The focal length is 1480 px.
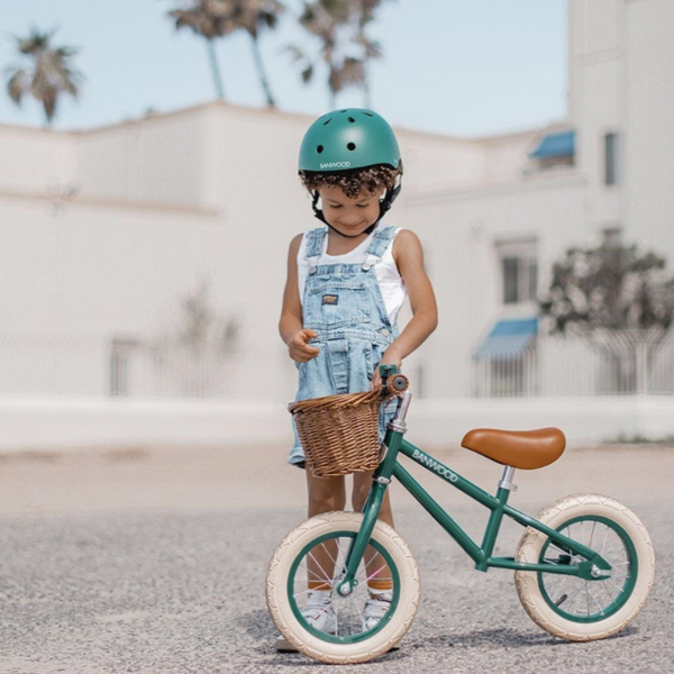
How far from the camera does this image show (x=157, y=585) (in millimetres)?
7023

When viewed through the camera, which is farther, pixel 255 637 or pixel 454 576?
pixel 454 576

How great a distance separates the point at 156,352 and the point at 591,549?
19.2m

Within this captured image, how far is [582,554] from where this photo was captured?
517 cm

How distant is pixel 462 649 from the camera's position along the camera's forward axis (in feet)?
16.7

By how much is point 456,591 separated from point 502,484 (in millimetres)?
1592

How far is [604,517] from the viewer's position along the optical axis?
5.20 metres

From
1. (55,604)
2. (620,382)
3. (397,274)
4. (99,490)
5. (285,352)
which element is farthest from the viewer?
(285,352)

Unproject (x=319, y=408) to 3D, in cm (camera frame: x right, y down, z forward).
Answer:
(-5, 22, 466)

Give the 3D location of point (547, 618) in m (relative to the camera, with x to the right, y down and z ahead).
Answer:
(0.73, 0.97, 5.10)

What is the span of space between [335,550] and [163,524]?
16.6 ft

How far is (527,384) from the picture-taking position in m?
23.9

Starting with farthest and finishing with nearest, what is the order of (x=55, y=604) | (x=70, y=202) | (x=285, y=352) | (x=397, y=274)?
(x=70, y=202) → (x=285, y=352) → (x=55, y=604) → (x=397, y=274)

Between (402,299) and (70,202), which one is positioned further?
(70,202)

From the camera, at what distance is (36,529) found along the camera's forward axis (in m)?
9.56

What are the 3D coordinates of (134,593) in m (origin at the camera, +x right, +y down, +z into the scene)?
(-0.93, 1.18, 6.78)

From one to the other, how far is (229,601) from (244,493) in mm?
7102

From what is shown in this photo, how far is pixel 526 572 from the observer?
5.10 meters

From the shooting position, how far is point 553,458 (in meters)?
5.13

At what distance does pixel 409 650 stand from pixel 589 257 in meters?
23.5

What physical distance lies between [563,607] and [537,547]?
316mm

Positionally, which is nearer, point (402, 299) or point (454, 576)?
point (402, 299)

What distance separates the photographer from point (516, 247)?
34938 millimetres
